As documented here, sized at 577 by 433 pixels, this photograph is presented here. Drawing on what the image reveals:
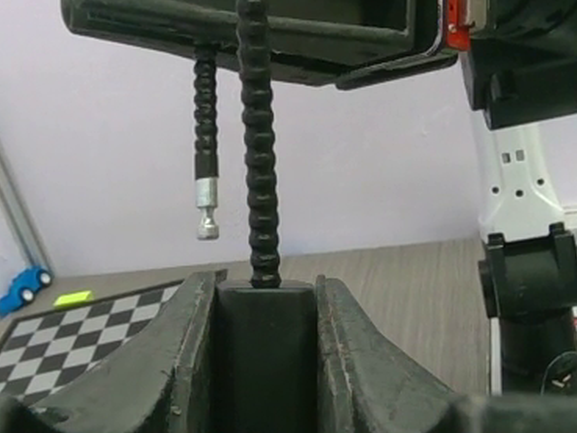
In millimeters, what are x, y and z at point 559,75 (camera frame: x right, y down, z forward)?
(114, -59, 286)

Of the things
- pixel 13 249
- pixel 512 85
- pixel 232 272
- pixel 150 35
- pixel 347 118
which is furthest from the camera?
pixel 13 249

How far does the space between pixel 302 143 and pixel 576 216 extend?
1.175 ft

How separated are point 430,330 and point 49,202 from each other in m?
0.66

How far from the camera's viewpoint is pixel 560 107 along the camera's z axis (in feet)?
0.99

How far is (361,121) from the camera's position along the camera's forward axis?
2.873 ft

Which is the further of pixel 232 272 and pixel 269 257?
pixel 232 272

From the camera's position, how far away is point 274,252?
12.7 cm

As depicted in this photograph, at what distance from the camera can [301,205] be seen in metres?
0.95

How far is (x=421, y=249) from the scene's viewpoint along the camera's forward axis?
0.88 meters

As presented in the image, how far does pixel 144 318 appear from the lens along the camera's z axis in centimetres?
86.2

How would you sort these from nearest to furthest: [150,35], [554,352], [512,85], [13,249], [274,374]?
[274,374] < [150,35] < [512,85] < [554,352] < [13,249]

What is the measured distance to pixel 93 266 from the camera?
3.632ft

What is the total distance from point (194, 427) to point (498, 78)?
233 mm

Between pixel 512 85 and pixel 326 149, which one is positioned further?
pixel 326 149

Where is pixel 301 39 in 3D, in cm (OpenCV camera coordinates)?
(0.3, -4.1, 15.8)

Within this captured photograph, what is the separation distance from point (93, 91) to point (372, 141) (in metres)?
0.41

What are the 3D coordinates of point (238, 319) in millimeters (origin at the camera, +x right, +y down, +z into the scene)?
(-9, 18, 120)

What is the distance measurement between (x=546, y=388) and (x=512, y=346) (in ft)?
0.15

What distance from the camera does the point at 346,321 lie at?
11.4 cm

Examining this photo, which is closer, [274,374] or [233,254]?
[274,374]

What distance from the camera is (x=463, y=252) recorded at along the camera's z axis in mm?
849

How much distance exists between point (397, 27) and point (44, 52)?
2.941 feet
